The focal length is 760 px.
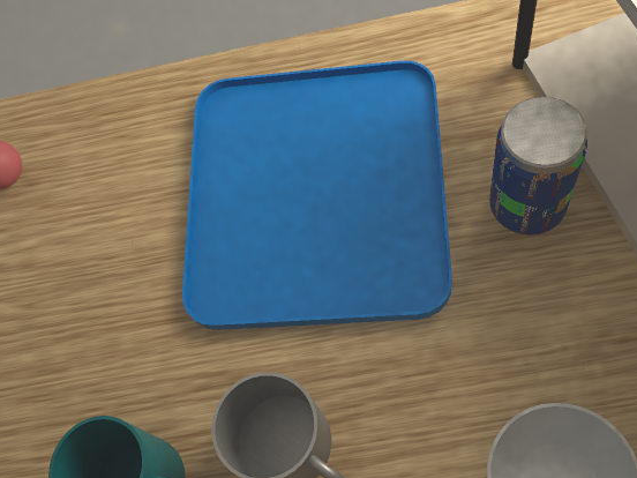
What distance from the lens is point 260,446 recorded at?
0.714 meters

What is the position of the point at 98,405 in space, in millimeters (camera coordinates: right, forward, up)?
(-220, 758, -167)

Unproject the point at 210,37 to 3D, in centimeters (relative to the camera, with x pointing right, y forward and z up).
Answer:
(-25.2, 177.5, 47.1)

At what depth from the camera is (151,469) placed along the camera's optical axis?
2.076 ft

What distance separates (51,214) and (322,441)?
0.418 metres

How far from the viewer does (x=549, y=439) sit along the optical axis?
2.214 ft

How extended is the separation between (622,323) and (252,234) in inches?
14.80

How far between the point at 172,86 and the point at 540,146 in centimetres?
45.8

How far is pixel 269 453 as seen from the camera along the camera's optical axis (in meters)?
0.710

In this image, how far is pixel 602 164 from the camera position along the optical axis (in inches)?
30.05

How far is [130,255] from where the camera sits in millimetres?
821

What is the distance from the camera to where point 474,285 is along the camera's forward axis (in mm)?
750

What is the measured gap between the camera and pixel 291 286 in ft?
2.543

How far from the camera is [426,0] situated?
172.3 cm

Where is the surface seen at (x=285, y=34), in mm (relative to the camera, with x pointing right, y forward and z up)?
(-76, 1746, 470)
